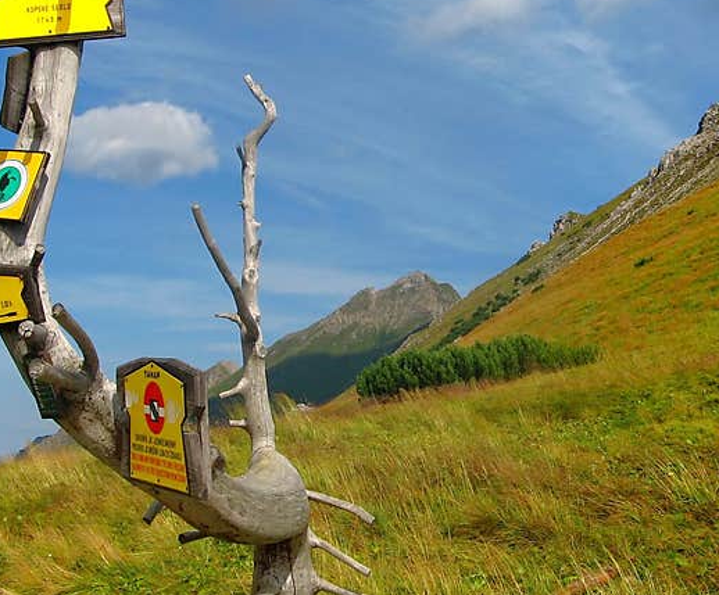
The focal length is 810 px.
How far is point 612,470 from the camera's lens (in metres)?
9.93

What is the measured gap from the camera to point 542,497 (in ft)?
30.4

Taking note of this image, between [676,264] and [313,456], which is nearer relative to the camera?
[313,456]

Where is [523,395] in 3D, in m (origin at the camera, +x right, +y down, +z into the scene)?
(3.24, 1.94, 15.77)

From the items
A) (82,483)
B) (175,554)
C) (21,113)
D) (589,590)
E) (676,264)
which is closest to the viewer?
(21,113)

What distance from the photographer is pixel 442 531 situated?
30.6 ft

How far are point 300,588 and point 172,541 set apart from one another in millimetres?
5348

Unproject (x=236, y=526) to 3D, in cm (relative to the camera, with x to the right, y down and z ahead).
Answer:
(-65, 123, 441)

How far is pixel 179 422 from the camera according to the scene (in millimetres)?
4049

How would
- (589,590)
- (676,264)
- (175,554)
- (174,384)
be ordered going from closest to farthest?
(174,384)
(589,590)
(175,554)
(676,264)

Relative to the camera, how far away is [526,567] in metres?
7.97

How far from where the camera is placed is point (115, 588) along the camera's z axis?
9166 millimetres

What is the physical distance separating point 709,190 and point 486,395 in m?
33.8

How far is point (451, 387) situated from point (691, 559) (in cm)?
1358

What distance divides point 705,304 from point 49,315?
20834 mm

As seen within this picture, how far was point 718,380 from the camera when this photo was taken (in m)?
13.8

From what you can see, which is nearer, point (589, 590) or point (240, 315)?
point (240, 315)

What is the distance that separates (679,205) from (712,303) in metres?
26.7

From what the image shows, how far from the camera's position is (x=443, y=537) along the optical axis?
30.3 feet

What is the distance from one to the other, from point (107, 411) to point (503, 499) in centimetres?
611

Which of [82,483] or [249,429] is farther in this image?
[82,483]

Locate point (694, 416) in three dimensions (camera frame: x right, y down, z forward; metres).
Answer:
(5.22, 1.86, 12.31)

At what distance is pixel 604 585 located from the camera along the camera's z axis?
23.7ft
